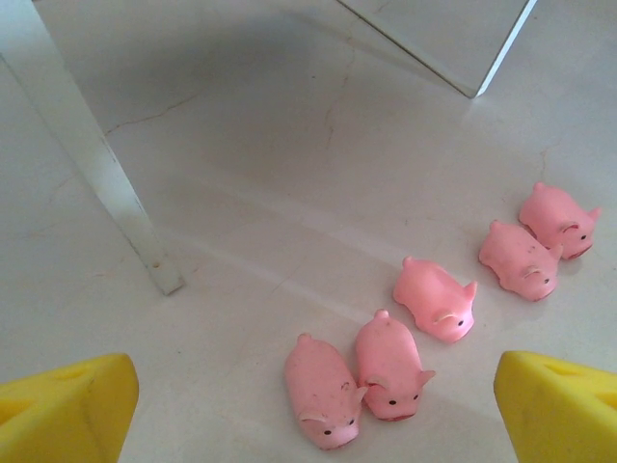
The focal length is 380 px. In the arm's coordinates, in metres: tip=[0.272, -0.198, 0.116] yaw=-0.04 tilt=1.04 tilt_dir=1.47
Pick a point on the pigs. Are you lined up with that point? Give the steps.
Pigs: at (386, 367)
Where the gripper would land if lowered straight down: (295, 418)
Error right in the picture ≈ 0.040 m
Error up in the picture ≈ 0.021 m
Picture right, in the arm's axes = (cos(yaw), sin(yaw)) = (cos(-0.04), sin(-0.04)) = (0.999, -0.040)
Picture up, in the arm's axes = (-sin(yaw), cos(yaw)) = (0.040, 0.999)
Move = error right * picture right + error up * picture up = 0.040 * (0.999, -0.040) + 0.021 * (0.040, 0.999) = (0.041, 0.019) m
Goal = tip + move = (0.272, -0.198) + (0.041, 0.019) = (0.313, -0.179) m
Length of the move = sqrt(0.041^2 + 0.019^2) = 0.045 m
Lined up (within 0.02 m)? 0.045 >= 0.02, so no
